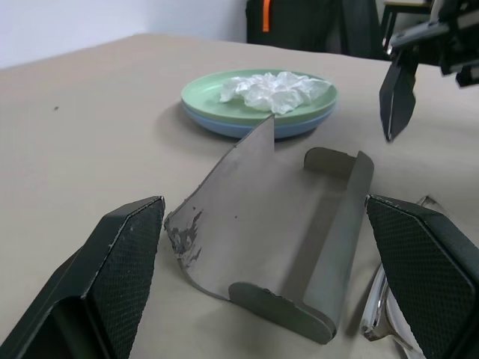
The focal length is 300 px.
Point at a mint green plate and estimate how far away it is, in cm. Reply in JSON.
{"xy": [200, 95], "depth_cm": 34.9}
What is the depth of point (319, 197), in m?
0.21
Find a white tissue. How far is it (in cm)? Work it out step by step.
Location: (278, 93)
Opposite edges: (226, 81), (315, 99)
Span in pixels = sqrt((315 - 226)^2 + (99 - 81)^2) = 91 px
Actual span: about 9.9 cm
Depth = focal length * actual span / span in pixels = 300 * 9.9 / 91 = 32.6 cm
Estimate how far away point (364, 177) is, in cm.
19.0
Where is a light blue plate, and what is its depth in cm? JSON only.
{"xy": [232, 130], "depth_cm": 27.0}
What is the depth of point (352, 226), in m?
0.16
